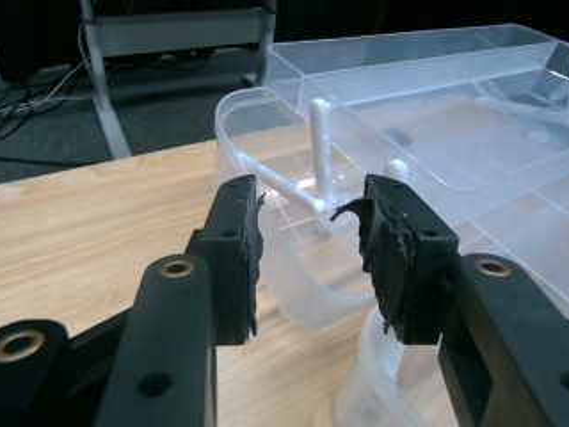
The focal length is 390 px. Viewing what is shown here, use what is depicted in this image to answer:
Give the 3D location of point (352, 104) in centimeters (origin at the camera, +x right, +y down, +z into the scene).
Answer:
(4.4, -7.0, 24.8)

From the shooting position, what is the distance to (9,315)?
0.296 metres

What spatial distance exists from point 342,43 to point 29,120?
1.679 metres

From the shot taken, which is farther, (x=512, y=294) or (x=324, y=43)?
(x=324, y=43)

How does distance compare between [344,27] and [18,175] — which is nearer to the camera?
[18,175]

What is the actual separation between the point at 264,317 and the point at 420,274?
26.1 centimetres

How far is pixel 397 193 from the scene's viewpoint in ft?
0.322

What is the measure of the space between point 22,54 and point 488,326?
2.100 m

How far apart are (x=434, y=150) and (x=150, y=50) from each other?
5.239 ft

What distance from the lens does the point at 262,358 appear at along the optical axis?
29.9 centimetres

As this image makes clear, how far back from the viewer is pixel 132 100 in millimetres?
1752

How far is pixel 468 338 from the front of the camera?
0.239 feet

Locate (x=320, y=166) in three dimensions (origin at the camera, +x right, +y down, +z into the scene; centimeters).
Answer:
(2.0, -2.6, 21.1)

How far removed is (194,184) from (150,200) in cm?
5.3

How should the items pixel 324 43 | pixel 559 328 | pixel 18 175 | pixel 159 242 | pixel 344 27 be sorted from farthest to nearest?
pixel 344 27
pixel 18 175
pixel 159 242
pixel 324 43
pixel 559 328

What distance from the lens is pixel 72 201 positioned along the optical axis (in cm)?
38.9

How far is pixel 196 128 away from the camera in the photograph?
5.470 ft

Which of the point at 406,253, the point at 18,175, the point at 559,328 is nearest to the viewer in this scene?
the point at 559,328

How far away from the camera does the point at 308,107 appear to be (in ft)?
0.722

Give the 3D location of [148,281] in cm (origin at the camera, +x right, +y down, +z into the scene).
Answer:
(-2.4, 1.2, 6.9)

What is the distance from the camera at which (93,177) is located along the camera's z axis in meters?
0.421

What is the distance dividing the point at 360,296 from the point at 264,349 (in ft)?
0.332

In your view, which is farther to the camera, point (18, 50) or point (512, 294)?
point (18, 50)
